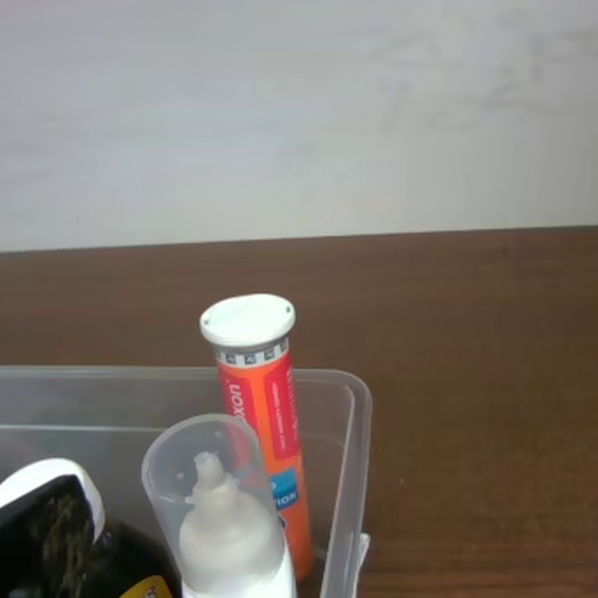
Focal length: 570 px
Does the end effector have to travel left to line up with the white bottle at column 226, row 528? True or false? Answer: true
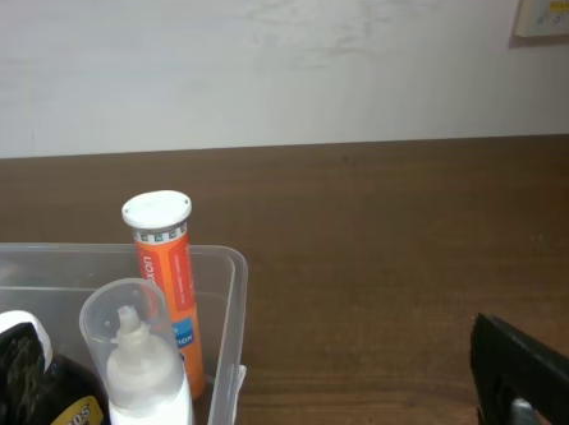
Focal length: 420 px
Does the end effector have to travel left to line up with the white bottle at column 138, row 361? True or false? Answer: true
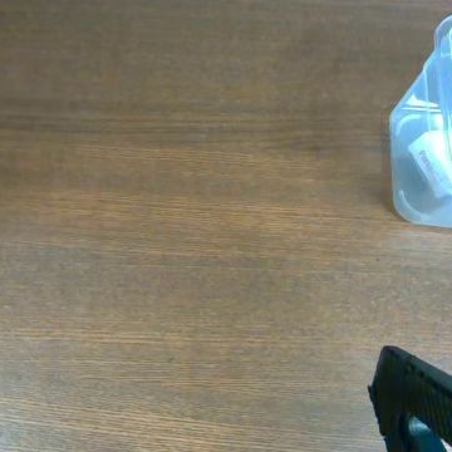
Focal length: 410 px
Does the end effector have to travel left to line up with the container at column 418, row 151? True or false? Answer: false
